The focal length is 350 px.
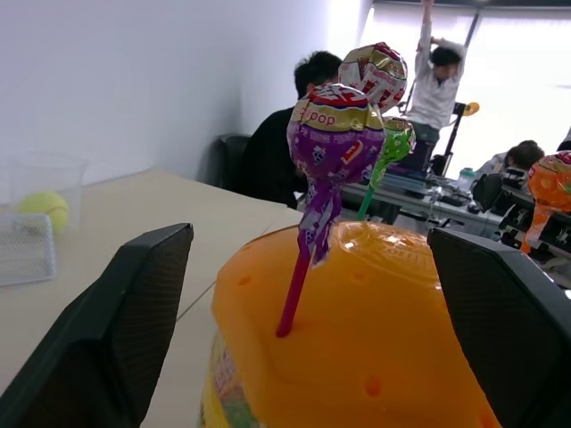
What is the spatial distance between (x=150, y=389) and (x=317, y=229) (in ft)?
0.17

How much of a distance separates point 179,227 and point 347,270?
0.07 meters

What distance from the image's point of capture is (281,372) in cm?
10.2

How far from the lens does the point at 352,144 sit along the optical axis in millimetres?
91

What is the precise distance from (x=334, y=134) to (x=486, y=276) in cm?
4.9

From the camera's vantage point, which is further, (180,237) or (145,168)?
(145,168)

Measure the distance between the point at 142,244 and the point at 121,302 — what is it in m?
0.02

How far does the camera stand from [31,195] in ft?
1.65

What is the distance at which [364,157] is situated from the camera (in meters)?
0.09

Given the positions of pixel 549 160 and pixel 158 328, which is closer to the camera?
pixel 158 328

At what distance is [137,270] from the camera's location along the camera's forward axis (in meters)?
0.07

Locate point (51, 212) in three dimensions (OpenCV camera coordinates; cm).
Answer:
(-33.5, -0.4, 49.7)

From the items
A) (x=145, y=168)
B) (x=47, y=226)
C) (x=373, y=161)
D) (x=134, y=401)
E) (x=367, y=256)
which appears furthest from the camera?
(x=145, y=168)

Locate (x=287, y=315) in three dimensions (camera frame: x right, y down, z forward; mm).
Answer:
(1, 28, 100)

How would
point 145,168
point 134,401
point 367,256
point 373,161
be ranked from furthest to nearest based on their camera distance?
point 145,168, point 367,256, point 373,161, point 134,401

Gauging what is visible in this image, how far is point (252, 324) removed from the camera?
0.356 ft

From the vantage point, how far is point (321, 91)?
0.10 meters

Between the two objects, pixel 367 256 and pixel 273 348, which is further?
pixel 367 256

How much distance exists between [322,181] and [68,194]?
0.54 metres

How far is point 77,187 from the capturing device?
0.54 meters

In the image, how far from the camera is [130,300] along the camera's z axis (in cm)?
6.3

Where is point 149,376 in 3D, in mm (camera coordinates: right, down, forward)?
(-28, 33, 71)

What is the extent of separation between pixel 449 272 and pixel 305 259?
3.8 cm
